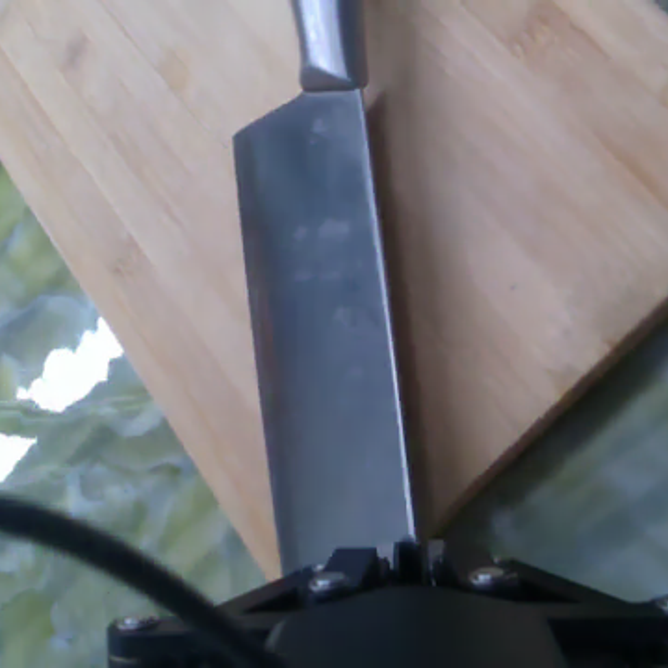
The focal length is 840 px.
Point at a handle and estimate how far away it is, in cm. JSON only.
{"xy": [329, 43], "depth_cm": 24.8}
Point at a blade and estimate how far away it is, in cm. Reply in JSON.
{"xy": [303, 156], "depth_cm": 25.4}
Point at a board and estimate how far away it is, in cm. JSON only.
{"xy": [589, 160], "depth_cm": 26.1}
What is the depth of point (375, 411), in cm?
23.9
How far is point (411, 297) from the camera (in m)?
0.291
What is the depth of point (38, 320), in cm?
41.5
